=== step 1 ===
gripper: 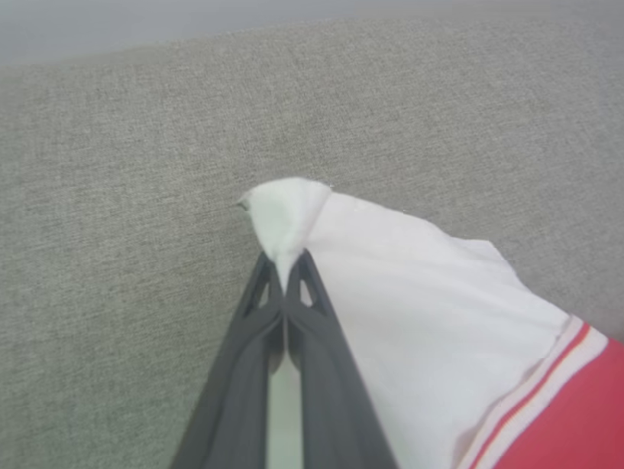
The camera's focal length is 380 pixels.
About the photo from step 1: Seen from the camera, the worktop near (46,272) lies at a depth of 0.149 m.
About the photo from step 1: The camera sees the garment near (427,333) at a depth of 0.156 m.
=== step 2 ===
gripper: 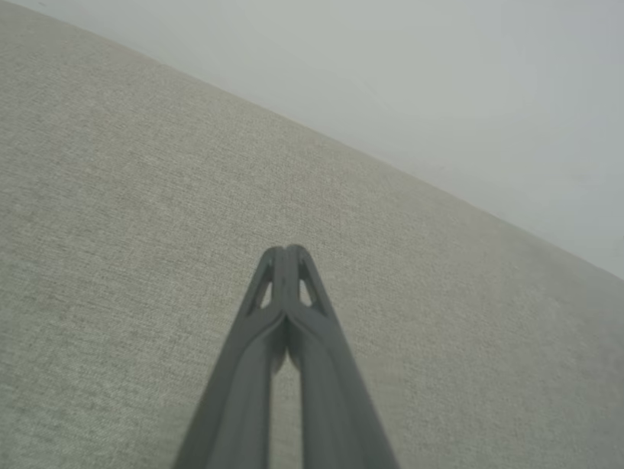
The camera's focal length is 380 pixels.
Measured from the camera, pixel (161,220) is 0.227 m away.
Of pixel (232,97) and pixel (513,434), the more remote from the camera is pixel (232,97).
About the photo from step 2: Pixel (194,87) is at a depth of 0.392 m.
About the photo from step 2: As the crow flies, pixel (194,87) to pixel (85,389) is 0.328 m.
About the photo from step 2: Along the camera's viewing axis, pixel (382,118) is 0.611 m out.
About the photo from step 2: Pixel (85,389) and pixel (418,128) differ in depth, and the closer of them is pixel (85,389).
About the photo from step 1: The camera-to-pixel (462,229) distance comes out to 0.183 m.
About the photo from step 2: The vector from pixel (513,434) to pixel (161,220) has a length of 0.260 m.
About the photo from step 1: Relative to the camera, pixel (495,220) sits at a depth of 0.187 m.
